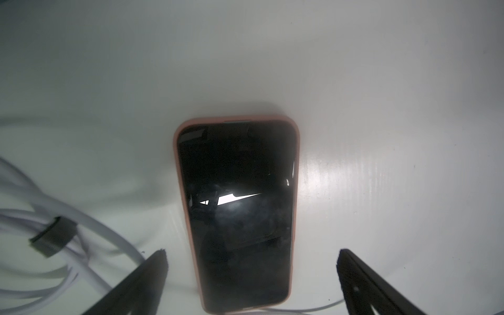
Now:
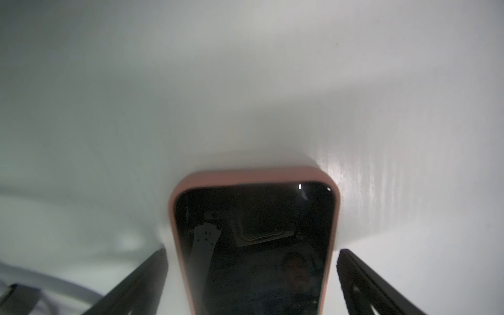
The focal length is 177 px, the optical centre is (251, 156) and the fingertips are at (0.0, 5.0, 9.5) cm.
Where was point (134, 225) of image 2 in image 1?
[144, 167]
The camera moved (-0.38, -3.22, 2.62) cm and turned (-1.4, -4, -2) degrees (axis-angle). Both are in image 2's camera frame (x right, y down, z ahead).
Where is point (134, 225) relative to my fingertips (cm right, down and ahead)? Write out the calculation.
Same point in image 1: (144, 167)
Lens distortion: small
Without the rotation = (144, 167) rotated by (1.4, 4, 2) degrees = (160, 159)
Disparity in y = 159 - 225 = -66 px
Pixels from centre = 159 - 156 = 3 px
Depth = (focal length × move down - pixels from centre × move ahead) / disparity = (177 × (-3.22) - 3 × 2.62) / (-66) = (-569.94 - 7.86) / (-66) = -577.8 / (-66) = 8.8 cm
Right of the camera ≈ -5.8 cm
Down from the camera ≈ 3.2 cm
Offset = (right, down, depth) - fingertips = (-5.8, 3.2, 8.8) - (0.0, 5.0, 9.5) = (-5.8, -1.8, -0.7) cm
Between the fingers? no
